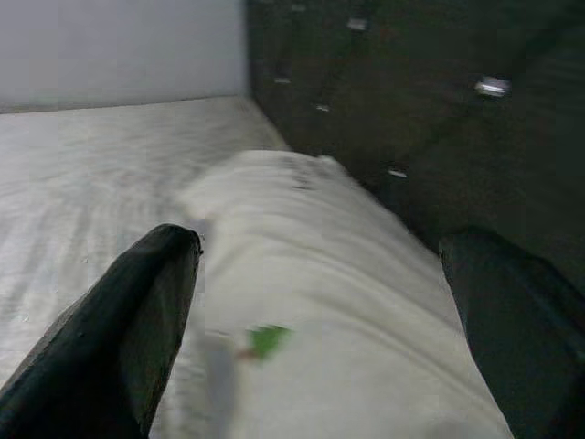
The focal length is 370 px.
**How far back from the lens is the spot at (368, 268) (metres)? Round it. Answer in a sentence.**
In camera coordinates, the spot at (368, 268) has a depth of 0.40 m.

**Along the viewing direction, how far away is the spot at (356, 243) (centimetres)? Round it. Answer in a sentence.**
The z-distance from the camera to the spot at (356, 243) is 44 cm.

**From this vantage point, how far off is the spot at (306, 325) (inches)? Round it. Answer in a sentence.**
The spot at (306, 325) has a depth from the camera of 15 in.

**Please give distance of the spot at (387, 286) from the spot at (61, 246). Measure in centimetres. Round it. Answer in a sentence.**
The straight-line distance between the spot at (387, 286) and the spot at (61, 246) is 61 cm.

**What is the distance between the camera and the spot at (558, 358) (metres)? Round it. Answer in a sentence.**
Relative to the camera, the spot at (558, 358) sits at a depth of 0.06 m.

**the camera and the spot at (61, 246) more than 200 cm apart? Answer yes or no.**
No.

